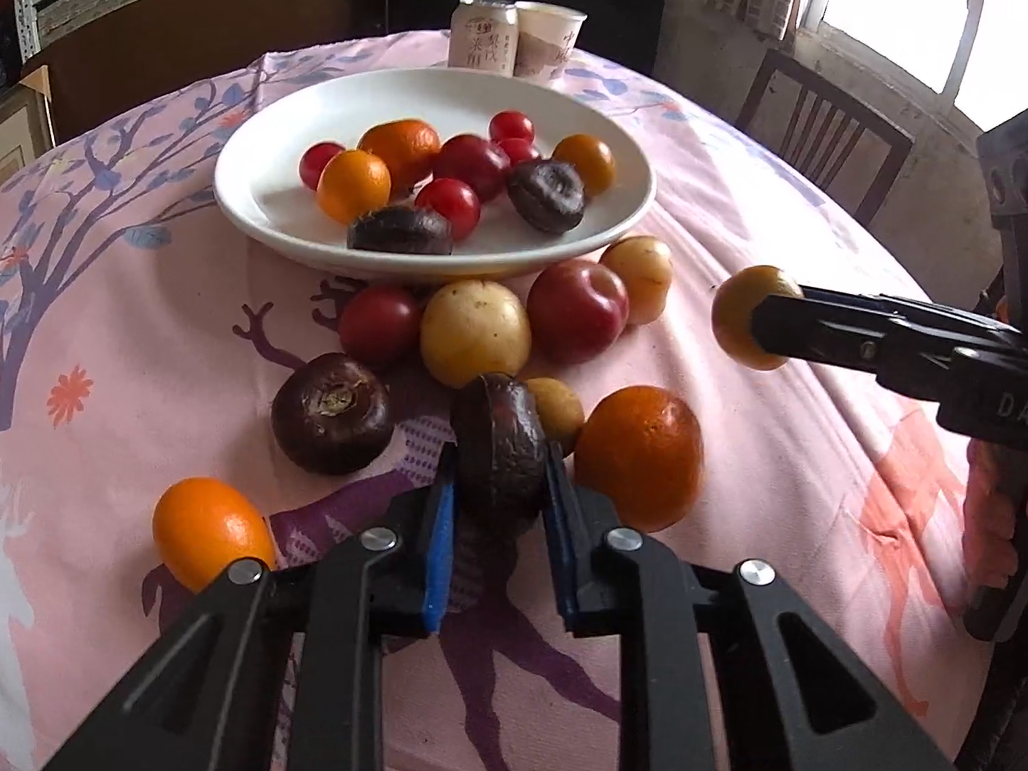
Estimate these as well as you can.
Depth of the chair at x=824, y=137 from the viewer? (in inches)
24.1 in
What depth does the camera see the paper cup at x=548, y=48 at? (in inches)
13.8 in
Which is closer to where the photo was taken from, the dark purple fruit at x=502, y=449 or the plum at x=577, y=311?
the dark purple fruit
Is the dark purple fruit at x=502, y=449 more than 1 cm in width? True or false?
true
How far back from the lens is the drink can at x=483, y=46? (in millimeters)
328 mm
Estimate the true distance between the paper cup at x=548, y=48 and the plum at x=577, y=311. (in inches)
13.4 in
